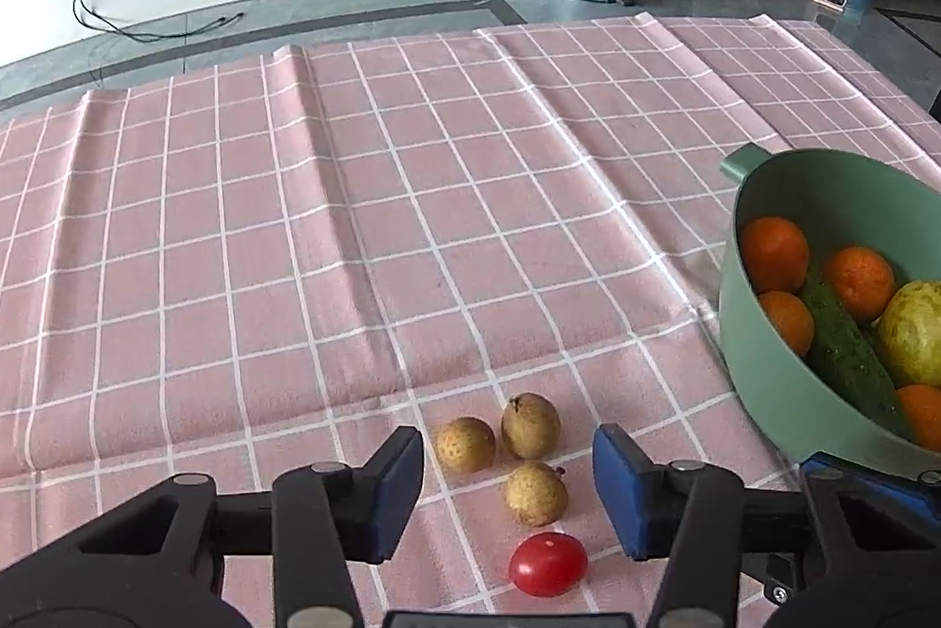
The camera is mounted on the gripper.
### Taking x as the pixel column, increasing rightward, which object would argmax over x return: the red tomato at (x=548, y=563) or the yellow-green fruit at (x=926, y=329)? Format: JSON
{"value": "the yellow-green fruit"}

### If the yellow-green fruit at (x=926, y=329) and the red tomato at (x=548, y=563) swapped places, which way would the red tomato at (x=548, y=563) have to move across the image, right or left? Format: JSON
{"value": "right"}

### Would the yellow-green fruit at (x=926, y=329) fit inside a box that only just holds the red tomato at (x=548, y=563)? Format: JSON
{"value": "no"}

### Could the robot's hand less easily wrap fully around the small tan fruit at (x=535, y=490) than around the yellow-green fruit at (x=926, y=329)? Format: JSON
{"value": "no"}

